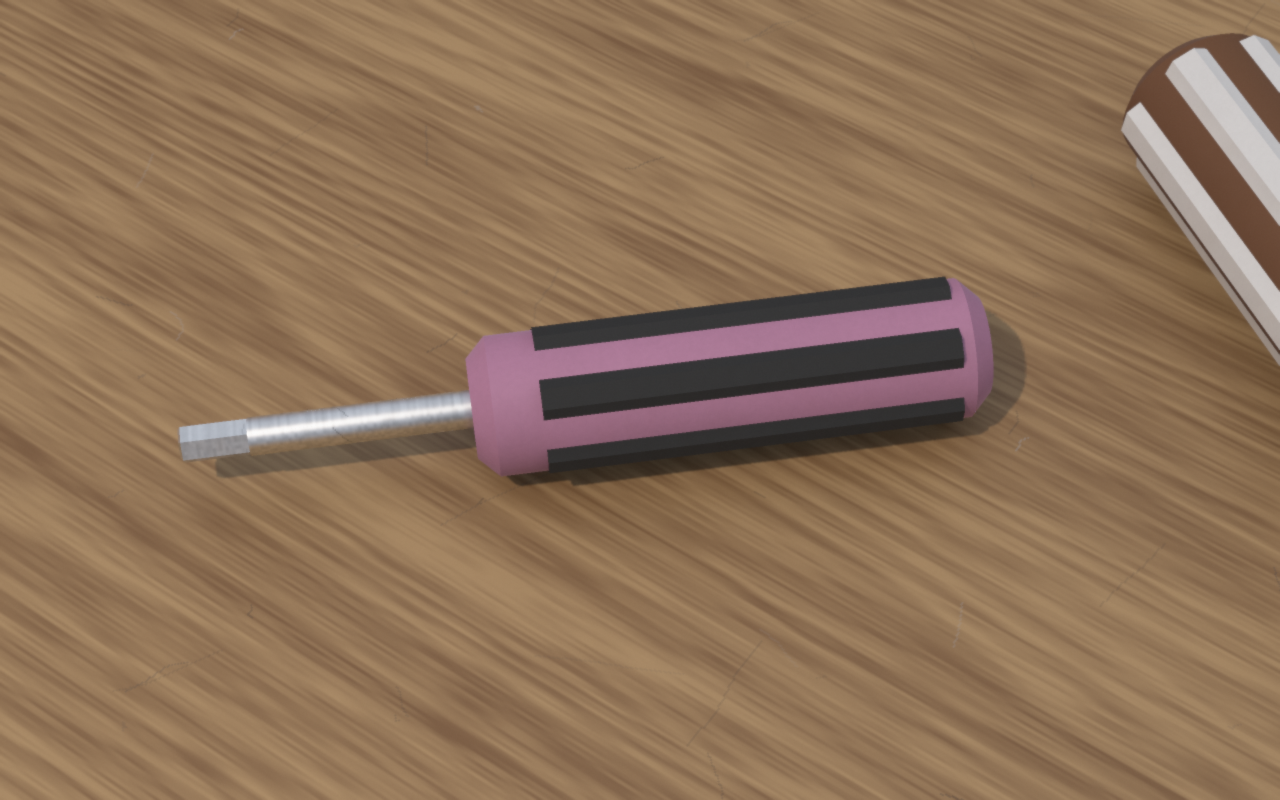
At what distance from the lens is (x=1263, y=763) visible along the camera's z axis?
0.337 meters

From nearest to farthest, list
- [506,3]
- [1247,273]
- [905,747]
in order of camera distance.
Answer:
[905,747] → [1247,273] → [506,3]

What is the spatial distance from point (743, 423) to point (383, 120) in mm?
95

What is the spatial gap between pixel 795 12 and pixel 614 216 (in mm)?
55

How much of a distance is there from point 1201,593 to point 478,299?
12.0cm

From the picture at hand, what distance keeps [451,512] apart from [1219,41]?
0.139m

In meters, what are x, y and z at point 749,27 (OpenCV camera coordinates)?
(0.019, -0.064, 0.425)

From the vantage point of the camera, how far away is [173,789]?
33.9cm

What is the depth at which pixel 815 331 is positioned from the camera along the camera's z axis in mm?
357

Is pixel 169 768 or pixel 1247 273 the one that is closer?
pixel 169 768

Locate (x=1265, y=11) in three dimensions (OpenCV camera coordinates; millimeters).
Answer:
(107, -66, 425)

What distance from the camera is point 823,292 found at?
362 millimetres

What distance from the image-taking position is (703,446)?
359mm

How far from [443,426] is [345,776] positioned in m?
0.054

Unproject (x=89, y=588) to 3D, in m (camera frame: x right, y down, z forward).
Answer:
(-0.080, 0.027, 0.359)

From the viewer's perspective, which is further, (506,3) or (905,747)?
(506,3)

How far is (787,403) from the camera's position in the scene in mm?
357

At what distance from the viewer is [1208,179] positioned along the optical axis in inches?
14.74

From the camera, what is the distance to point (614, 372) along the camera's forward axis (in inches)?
13.95

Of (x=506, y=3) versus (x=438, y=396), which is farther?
(x=506, y=3)

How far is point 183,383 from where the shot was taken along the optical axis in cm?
38.2

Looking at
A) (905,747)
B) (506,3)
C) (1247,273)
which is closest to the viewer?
(905,747)

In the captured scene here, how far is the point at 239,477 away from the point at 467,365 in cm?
4.0
